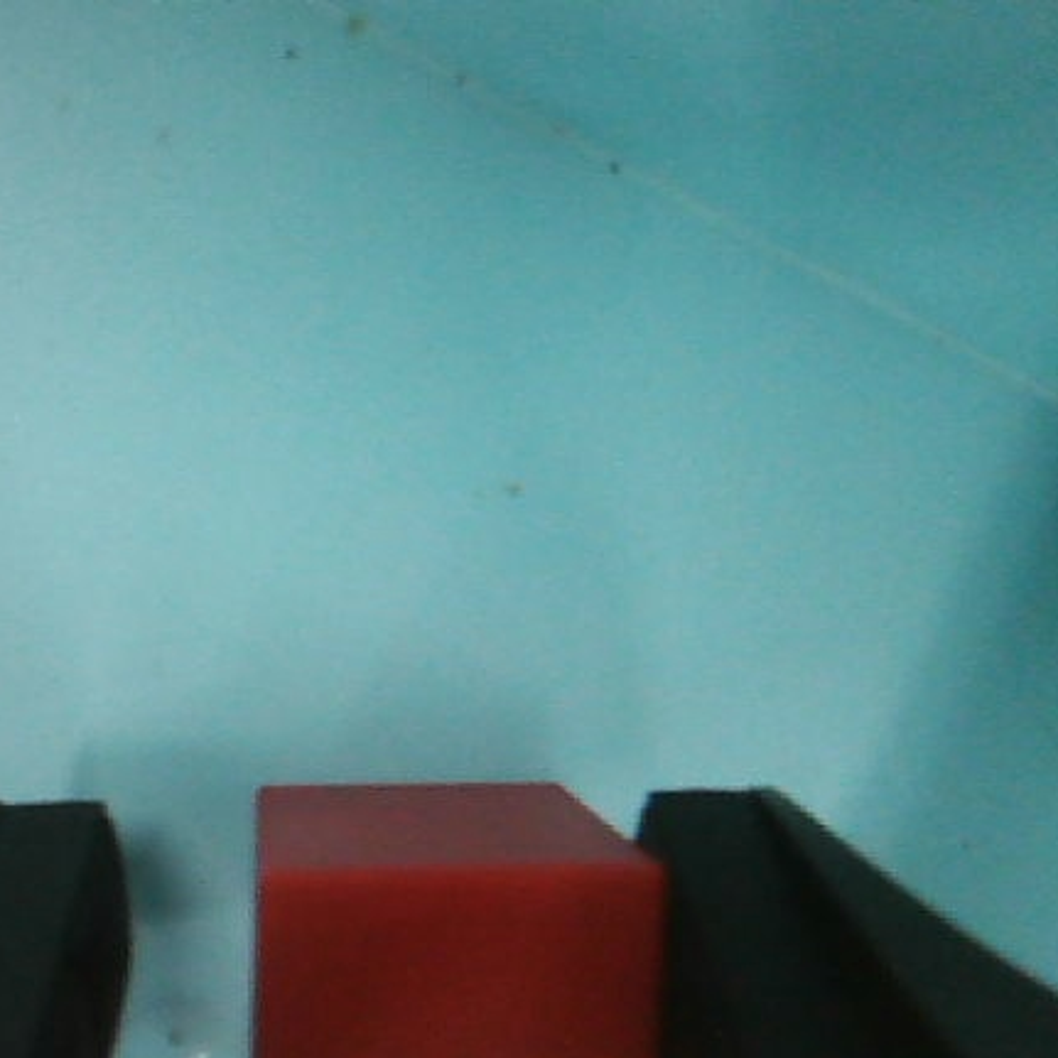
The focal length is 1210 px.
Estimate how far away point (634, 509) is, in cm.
14.8
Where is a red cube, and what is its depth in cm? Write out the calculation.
Location: (457, 975)
Edge pixels: (256, 980), (659, 980)
Apparent size = 659 − 256 = 403 px
True size ≈ 3.4 cm
Depth = focal length × true size / apparent size = 1210 × 3.4 / 403 = 10.2 cm
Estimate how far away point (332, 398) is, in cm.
14.4
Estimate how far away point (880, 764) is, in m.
0.152
